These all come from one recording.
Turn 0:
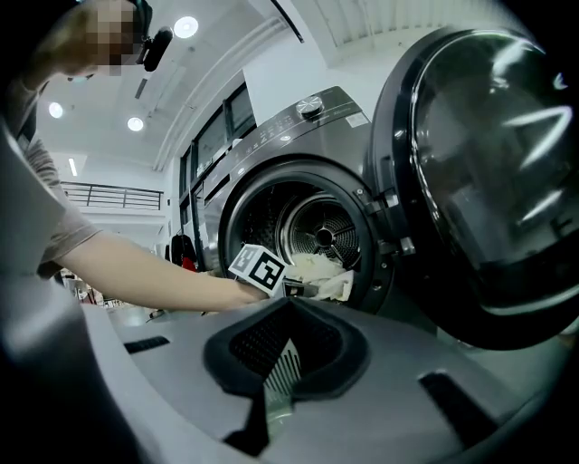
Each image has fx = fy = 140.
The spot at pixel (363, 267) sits two hundred thirty-five millimetres from the camera.
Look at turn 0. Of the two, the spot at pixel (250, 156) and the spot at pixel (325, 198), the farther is the spot at pixel (325, 198).
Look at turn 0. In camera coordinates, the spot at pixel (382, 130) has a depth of one hundred forty-four millimetres.
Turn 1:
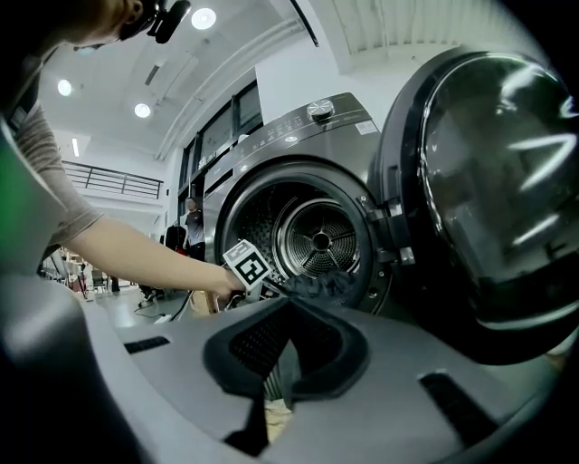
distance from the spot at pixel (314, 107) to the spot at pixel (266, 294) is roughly four hundred fifty-three millimetres
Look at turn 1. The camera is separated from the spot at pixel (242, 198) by three hundred eighty-one millimetres.
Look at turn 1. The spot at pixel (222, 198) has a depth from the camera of three hundred ninety-eight millimetres.
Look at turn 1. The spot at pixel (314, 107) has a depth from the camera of two hundred sixty-one millimetres.
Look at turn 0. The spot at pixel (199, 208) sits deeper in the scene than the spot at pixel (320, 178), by two thousand seven hundred seven millimetres.
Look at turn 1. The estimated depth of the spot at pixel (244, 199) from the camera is three hundred seventy-eight millimetres.
